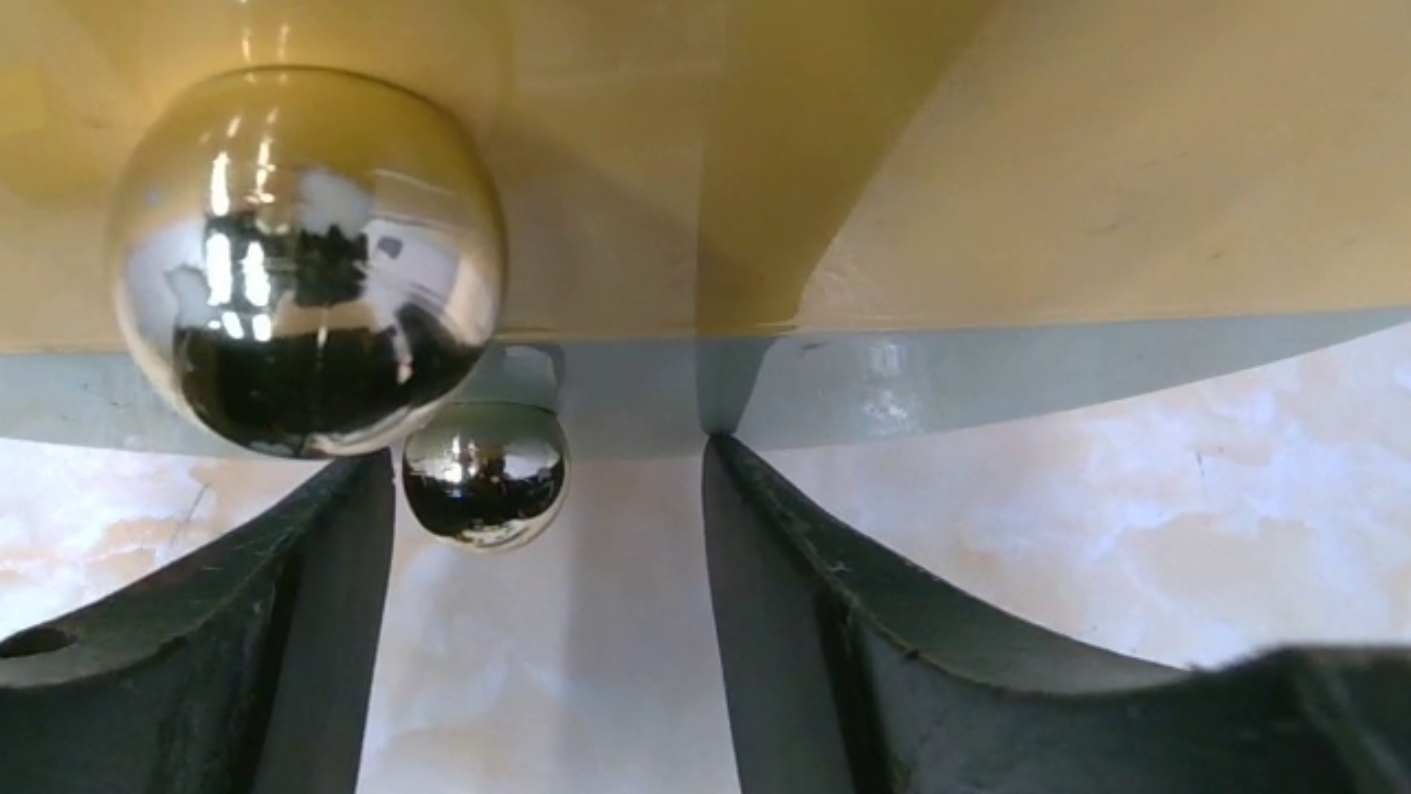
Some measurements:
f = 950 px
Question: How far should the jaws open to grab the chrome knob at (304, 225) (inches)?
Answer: Roughly 1.2in.

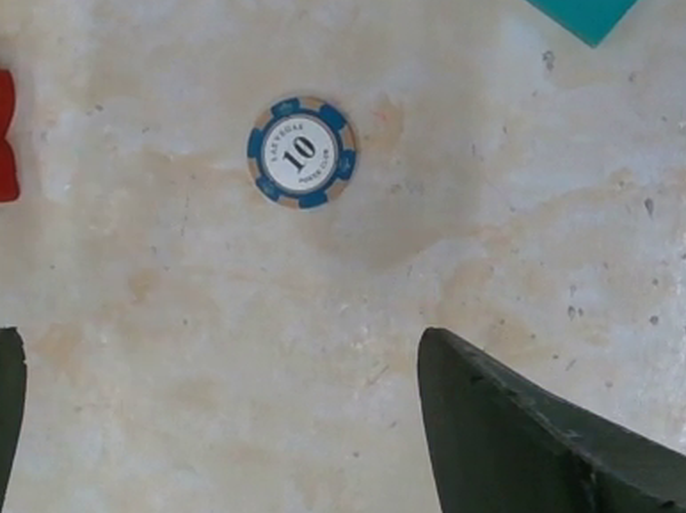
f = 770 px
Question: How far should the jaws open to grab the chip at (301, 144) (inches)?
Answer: Roughly 1.6in.

